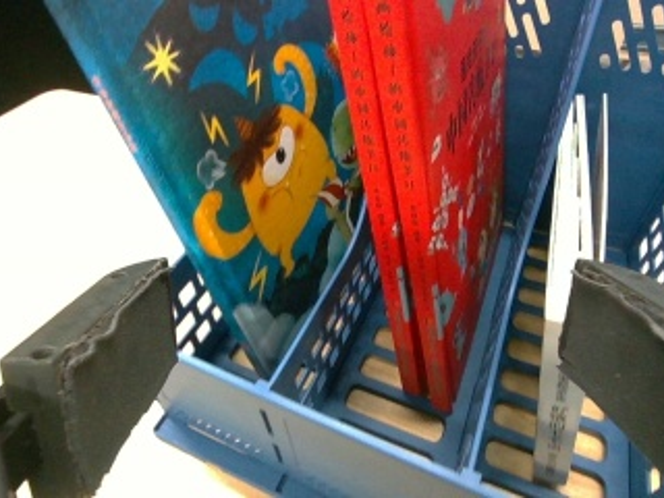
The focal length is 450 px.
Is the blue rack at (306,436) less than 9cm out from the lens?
no
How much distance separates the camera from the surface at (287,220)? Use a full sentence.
The range from the camera to the surface at (287,220) is 25.1cm.
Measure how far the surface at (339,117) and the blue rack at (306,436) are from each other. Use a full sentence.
The vector from the surface at (339,117) to the blue rack at (306,436) has a length of 18.9cm.
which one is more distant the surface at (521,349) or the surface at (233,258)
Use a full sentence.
For the surface at (521,349) versus the surface at (233,258), the deeper object is the surface at (521,349).
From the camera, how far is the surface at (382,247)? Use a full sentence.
Seen from the camera, the surface at (382,247) lies at a depth of 19.4cm.
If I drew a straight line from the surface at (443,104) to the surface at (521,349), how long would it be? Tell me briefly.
Straight-line distance, the surface at (443,104) to the surface at (521,349): 19.0cm.
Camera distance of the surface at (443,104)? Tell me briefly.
The surface at (443,104) sits 16.7cm from the camera.
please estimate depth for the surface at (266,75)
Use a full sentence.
The range from the camera to the surface at (266,75) is 21.9cm.
